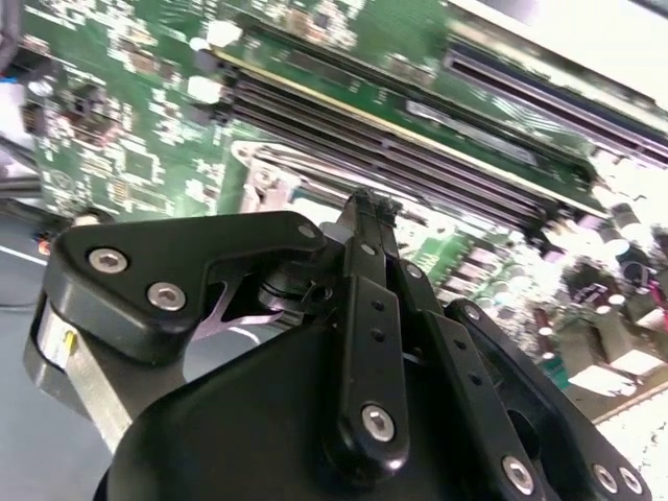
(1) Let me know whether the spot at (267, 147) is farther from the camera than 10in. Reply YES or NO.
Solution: NO
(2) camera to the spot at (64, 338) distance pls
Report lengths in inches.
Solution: 2.9in
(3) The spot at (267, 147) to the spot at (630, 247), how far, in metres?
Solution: 0.162m
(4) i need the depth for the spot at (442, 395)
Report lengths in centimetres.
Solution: 8.1cm
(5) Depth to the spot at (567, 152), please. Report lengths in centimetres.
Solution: 15.6cm
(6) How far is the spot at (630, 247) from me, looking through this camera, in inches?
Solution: 7.0in
